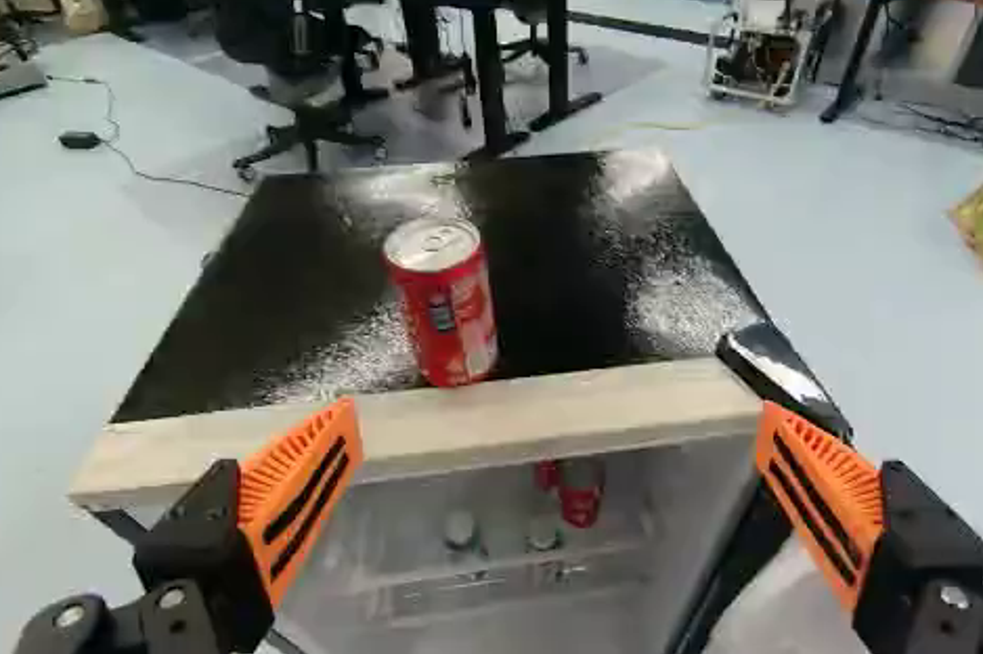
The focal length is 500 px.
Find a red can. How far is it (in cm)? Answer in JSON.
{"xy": [434, 254], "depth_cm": 28.5}
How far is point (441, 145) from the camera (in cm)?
254.7
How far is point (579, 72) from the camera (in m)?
3.343
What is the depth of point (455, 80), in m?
3.191
